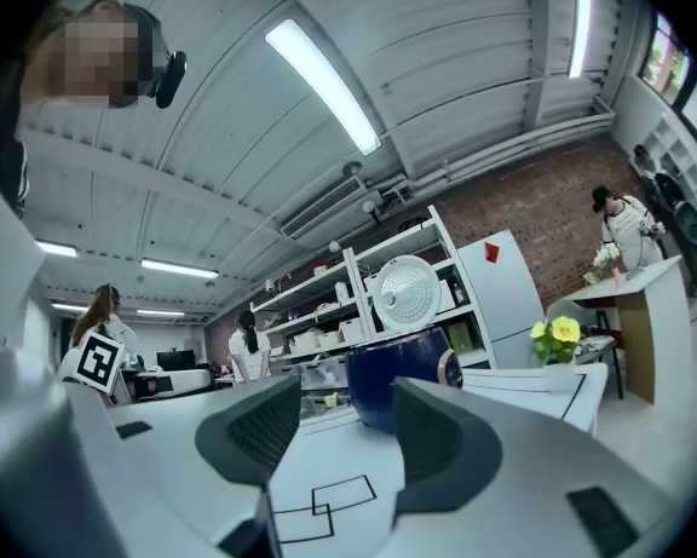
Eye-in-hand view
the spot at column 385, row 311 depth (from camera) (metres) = 0.66
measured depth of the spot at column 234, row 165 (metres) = 1.47
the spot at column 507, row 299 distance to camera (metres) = 1.17
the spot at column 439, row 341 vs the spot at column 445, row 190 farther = spot at column 445, row 190
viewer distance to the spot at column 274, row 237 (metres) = 2.76
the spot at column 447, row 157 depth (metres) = 2.01
